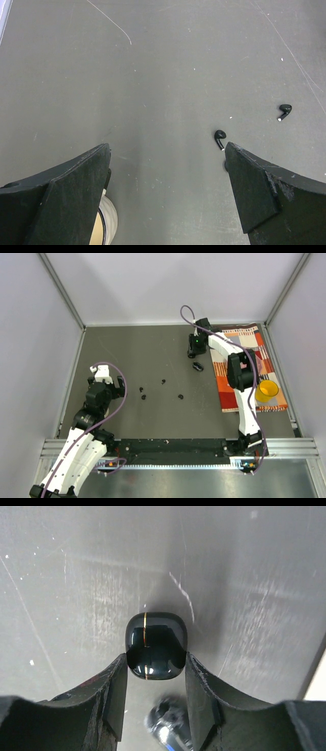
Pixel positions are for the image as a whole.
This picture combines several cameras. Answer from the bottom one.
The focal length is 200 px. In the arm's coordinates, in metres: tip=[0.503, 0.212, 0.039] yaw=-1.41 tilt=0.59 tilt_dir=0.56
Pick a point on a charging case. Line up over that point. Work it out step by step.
Charging case: pixel (155, 644)
Spot straight below the gripper: (158, 657)
Gap right in the image: about -0.001 m
Gap up in the image: about 0.012 m
Image right, in the arm's axes = (cos(yaw), sin(yaw)) = (cos(-1.41), sin(-1.41)) = (0.160, -0.987)
Image up, in the arm's axes = (-sin(yaw), cos(yaw)) = (0.987, 0.160)
Move = gap right * image right + gap up * image up = -0.001 * (0.160, -0.987) + 0.012 * (0.987, 0.160) = (0.012, 0.003) m
New position = tip + move = (0.503, 0.212) + (0.012, 0.003) = (0.515, 0.215) m
Distance to move = sqrt(0.012^2 + 0.003^2) = 0.012 m
Lined up already (within 0.02 m)? 0.012 < 0.02, so yes
